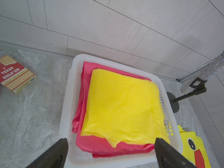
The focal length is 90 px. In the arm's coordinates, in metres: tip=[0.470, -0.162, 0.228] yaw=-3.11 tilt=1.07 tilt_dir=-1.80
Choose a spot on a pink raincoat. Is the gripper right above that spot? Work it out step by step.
Pink raincoat: pixel (97, 146)
Spot straight below the gripper: (85, 143)
Error right in the picture ≈ 0.028 m
Error up in the picture ≈ -0.005 m
Picture right, in the arm's axes = (cos(yaw), sin(yaw)) = (cos(-3.11), sin(-3.11)) = (-1.000, -0.032)
Picture up, in the arm's axes = (-sin(yaw), cos(yaw)) = (0.032, -1.000)
Move = error right * picture right + error up * picture up = 0.028 * (-1.000, -0.032) + (-0.005) * (0.032, -1.000) = (-0.028, 0.004) m
New position = tip + move = (0.470, -0.162) + (-0.028, 0.004) = (0.442, -0.158) m
Distance to move = sqrt((-0.028)^2 + 0.004^2) = 0.028 m
Lined up (within 0.02 m)? 0.028 >= 0.02, so no
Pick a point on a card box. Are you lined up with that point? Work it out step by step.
Card box: pixel (8, 74)
Spot straight below the gripper: (85, 143)
Error right in the picture ≈ -0.210 m
Error up in the picture ≈ 0.149 m
Picture right, in the arm's axes = (cos(yaw), sin(yaw)) = (cos(-3.11), sin(-3.11)) = (-1.000, -0.032)
Picture up, in the arm's axes = (-sin(yaw), cos(yaw)) = (0.032, -1.000)
Move = error right * picture right + error up * picture up = -0.210 * (-1.000, -0.032) + 0.149 * (0.032, -1.000) = (0.215, -0.142) m
New position = tip + move = (0.470, -0.162) + (0.215, -0.142) = (0.685, -0.304) m
Distance to move = sqrt(0.215^2 + (-0.142)^2) = 0.258 m
Lined up (within 0.02 m)? 0.258 >= 0.02, so no
